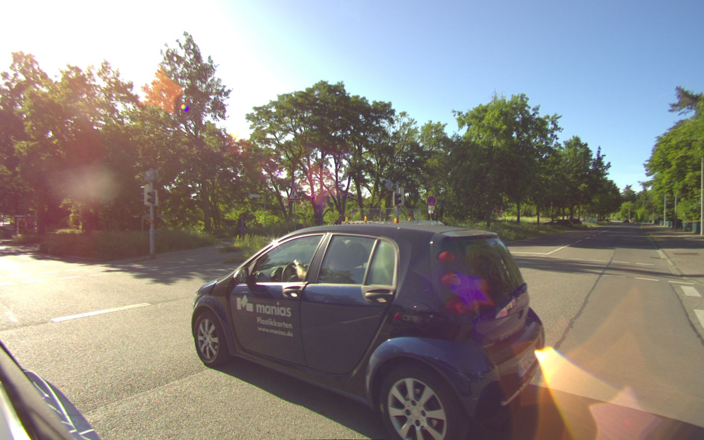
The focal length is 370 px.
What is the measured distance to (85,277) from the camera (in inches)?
396

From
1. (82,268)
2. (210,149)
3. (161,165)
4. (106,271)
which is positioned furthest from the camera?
(161,165)

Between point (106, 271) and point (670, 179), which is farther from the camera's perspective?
point (670, 179)

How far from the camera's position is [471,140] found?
30.6 meters

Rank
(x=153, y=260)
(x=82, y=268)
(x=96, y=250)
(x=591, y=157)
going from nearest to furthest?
(x=82, y=268), (x=153, y=260), (x=96, y=250), (x=591, y=157)

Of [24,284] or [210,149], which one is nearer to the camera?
[24,284]

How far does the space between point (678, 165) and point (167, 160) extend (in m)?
51.5

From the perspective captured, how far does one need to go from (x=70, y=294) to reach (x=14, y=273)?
219 inches

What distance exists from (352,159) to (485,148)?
75.0 ft

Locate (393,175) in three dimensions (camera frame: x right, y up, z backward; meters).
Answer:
(5.02, 4.58, -39.43)

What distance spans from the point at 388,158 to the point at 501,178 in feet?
52.4

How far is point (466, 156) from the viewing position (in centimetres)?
3006

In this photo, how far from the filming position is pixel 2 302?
6810 millimetres

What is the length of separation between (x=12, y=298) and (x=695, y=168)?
54.9 metres

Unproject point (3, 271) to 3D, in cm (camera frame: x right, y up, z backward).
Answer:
(-1114, -166, -1189)

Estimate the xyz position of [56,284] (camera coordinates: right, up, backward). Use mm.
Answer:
(-7120, -1561, -8971)

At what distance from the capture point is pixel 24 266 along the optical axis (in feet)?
43.4

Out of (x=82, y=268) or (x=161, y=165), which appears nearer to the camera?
(x=82, y=268)

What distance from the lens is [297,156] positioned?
38.7 metres

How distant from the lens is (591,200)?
2312 inches

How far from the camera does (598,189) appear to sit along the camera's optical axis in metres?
62.7

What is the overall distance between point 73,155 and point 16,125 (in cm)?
1407

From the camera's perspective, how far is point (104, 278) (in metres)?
9.80
